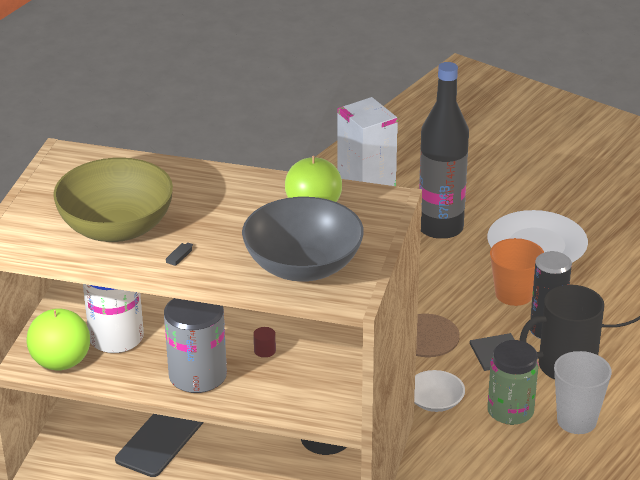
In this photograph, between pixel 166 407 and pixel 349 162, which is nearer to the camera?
pixel 166 407

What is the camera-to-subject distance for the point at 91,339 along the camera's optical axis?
211.4cm

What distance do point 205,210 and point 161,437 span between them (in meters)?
0.382

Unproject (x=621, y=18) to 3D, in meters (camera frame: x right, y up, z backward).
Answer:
(0.967, 0.710, -5.219)

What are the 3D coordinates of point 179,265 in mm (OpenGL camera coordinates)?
(-168, -31, -1950)

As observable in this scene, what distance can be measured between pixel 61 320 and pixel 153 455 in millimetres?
275

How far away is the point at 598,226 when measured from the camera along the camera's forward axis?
2.690 m

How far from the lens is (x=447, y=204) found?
262.5 cm

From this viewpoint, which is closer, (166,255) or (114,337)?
(166,255)

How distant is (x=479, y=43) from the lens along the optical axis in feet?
16.703

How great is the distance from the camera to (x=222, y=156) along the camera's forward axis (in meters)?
4.574

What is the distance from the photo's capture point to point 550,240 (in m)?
2.652

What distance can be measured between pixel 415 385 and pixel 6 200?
0.660 meters

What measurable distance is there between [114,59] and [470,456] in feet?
9.917

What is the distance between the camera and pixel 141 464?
7.247 feet

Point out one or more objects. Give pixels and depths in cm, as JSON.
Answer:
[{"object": "cylinder", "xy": [264, 342], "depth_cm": 209.2}]

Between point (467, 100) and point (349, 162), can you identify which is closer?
point (349, 162)

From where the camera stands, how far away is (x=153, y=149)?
4605 millimetres
